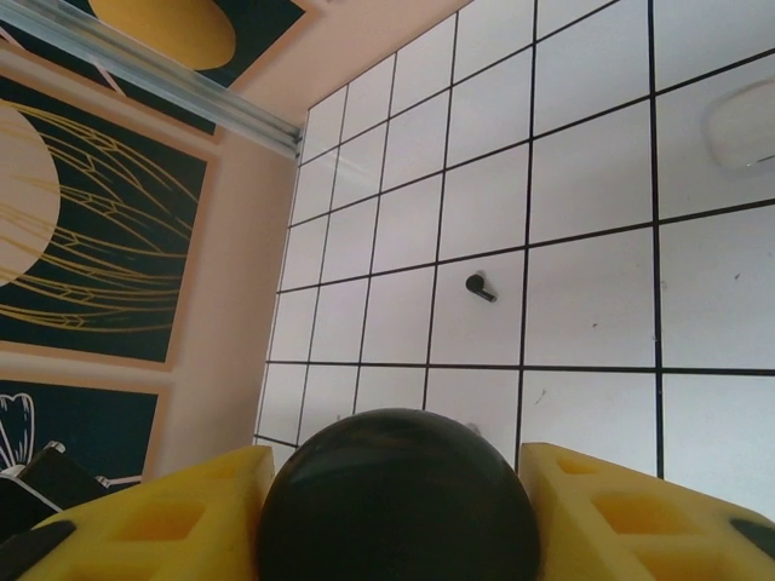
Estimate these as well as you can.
**If someone blew on the tile at (590, 287) from the side facing the middle of the photo, which way would it drift in the image, left or right?**
Right.

**Could the gripper sweep through the whole left half of the photo and hit the tile at (590, 287)?**
No.

**Which of the gripper's sides, right or left, faces away from the small black earbud at (475, 283) from the wrist camera's view?**
Left.

